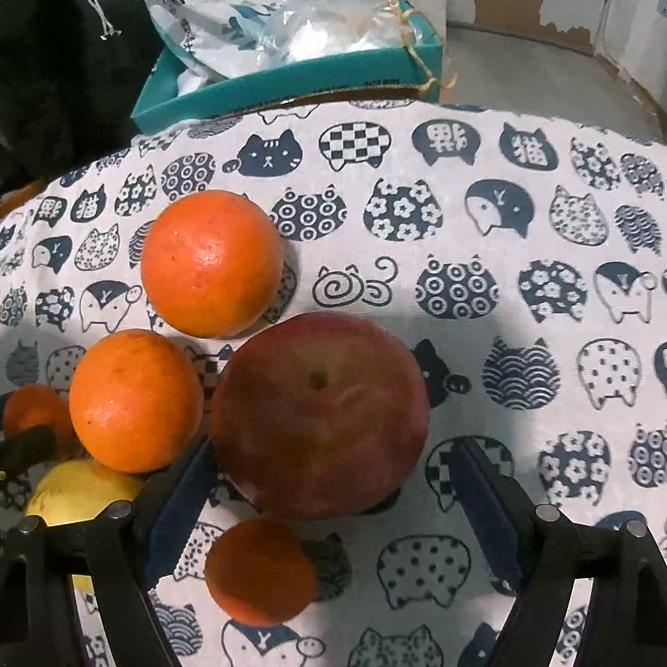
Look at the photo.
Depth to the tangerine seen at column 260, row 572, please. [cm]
Approximately 10.1 cm
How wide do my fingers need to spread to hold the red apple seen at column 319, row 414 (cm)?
Approximately 7.1 cm
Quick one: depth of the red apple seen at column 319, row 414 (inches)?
Approximately 3.7 in
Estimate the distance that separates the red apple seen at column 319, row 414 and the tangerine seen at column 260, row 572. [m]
Approximately 0.063 m
